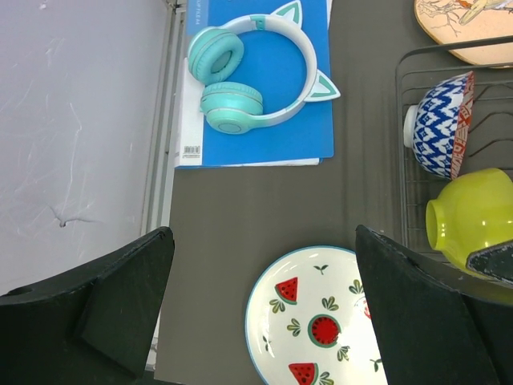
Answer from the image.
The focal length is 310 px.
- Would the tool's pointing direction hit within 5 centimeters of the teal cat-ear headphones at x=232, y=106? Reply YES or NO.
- NO
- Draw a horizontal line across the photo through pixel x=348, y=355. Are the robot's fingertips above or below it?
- Above
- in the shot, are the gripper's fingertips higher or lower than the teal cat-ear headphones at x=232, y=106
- Lower
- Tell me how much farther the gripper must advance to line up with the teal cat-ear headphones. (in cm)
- About 27.8 centimeters
